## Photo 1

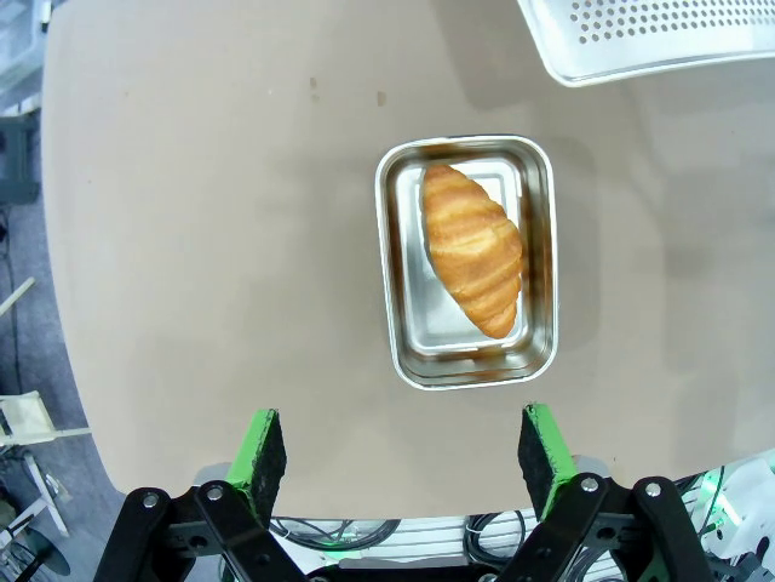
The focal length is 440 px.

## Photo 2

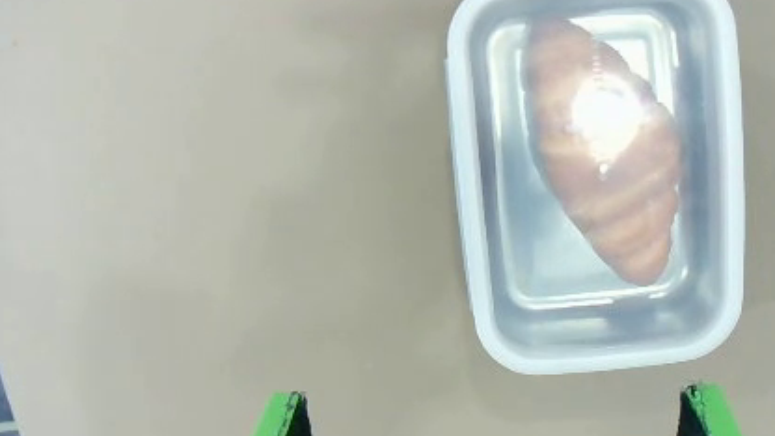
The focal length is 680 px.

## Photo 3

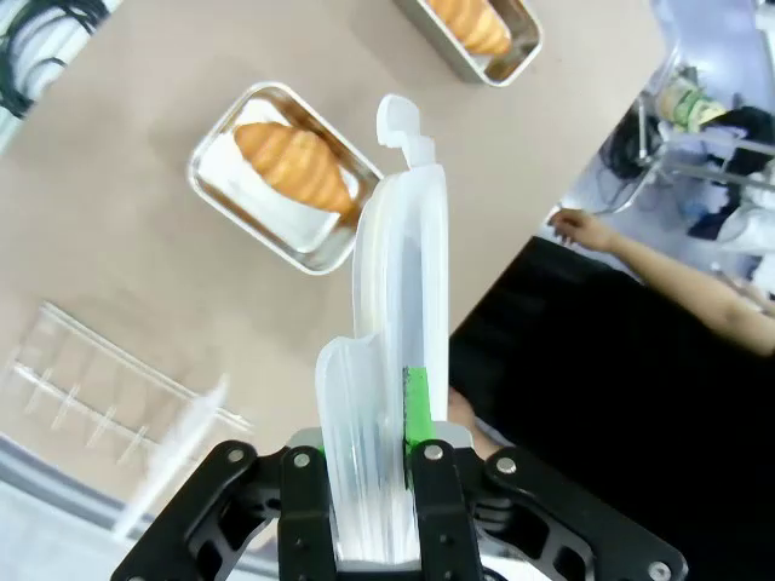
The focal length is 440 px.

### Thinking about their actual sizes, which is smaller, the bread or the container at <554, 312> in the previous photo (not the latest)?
the bread

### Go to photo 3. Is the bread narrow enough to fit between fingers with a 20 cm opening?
yes

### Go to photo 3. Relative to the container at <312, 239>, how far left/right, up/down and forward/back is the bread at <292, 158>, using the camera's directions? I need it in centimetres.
0.8 cm to the left, 6.9 cm up, 8.3 cm back

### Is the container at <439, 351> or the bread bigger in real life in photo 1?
the container

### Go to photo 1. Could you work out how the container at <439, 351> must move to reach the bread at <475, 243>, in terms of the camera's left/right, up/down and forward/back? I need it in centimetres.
1.7 cm to the right, 8.6 cm up, 7.0 cm back

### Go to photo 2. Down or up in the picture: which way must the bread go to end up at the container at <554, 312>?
down

